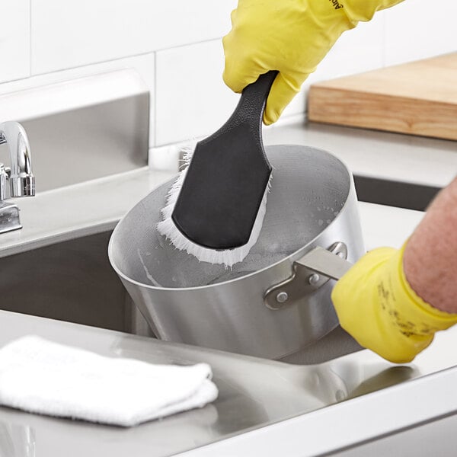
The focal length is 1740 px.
Input: I'm curious how wide the scrub brush is. A rough figure will do. Spell it out.
Output: Ten centimetres.
Input: How wide should I open the fingers to get around the aluminum saucepan? A rough figure will do. Spell it out.
Output: Twenty-seven centimetres.
Input: longest dimension the pot rim
A rough figure will do. Spell it out.
Output: Twenty-seven centimetres.
Input: Tell me the distance from the camera to the aluminum saucepan. A rough figure will do. Spell it out.
Output: One hundred eighty-eight centimetres.
